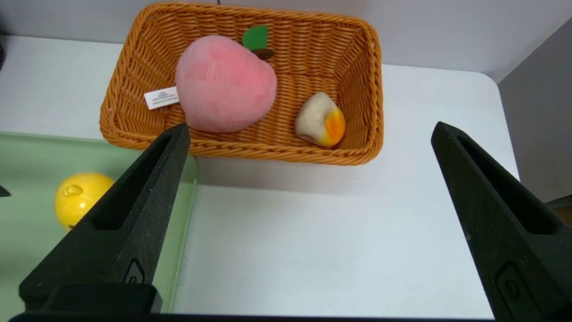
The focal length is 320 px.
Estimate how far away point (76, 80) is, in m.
0.465
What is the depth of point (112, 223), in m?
0.080
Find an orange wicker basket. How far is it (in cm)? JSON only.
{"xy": [324, 45], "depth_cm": 41.8}
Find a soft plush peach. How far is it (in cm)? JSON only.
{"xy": [226, 79], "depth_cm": 34.3}
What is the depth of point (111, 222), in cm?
8.0
